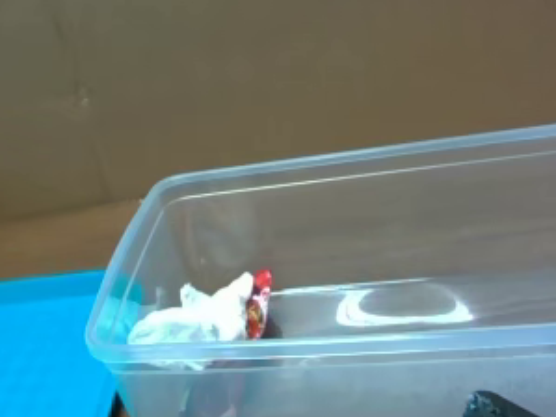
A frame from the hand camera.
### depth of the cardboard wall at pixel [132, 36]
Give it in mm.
548 millimeters

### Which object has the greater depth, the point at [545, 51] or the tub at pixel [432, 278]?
the point at [545, 51]

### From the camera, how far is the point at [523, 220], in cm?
40.8 centimeters

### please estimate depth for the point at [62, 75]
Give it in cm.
56.0 centimeters

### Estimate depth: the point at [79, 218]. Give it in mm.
608 millimeters

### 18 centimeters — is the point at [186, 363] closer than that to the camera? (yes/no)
no

